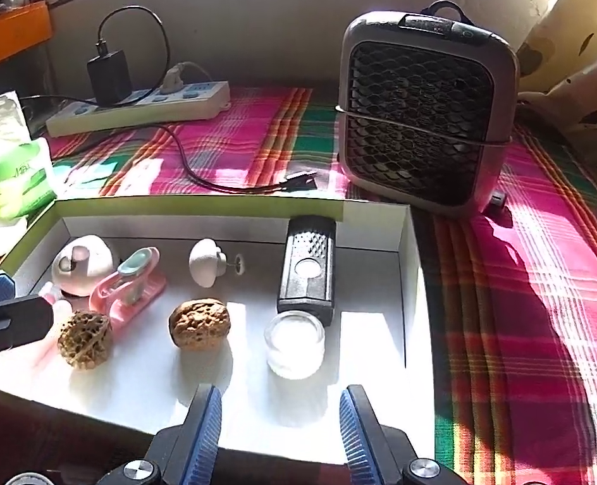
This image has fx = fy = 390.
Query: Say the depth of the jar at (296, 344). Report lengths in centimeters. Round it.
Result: It's 17 cm away.
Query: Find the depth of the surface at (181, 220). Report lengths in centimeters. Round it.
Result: Maybe 24 cm.
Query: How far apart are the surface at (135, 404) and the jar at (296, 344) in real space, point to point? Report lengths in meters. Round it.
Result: About 0.08 m.
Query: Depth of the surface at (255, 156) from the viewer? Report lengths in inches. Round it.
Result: Its depth is about 13 in.
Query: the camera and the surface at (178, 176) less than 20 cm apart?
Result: No
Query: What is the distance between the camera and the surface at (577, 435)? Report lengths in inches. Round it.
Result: I'd say 5 in.
